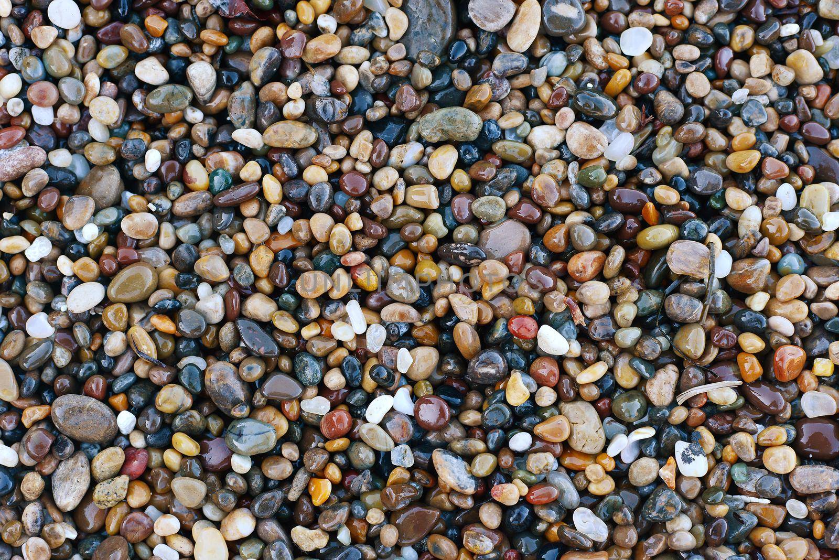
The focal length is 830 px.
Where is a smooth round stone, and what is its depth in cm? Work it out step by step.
Location: (84, 418)
Edges: (52, 406), (116, 431)
Size in the image = √((116 − 52)² + (431 − 406)²) = 69 px
Physical size ≈ 3.2 cm
Distance from the camera = focal length × physical size / size in the image = 830 × 3.2 / 69 = 38.5 cm
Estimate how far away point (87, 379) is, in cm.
39.8
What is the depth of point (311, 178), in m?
0.411
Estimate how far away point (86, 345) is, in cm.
39.9
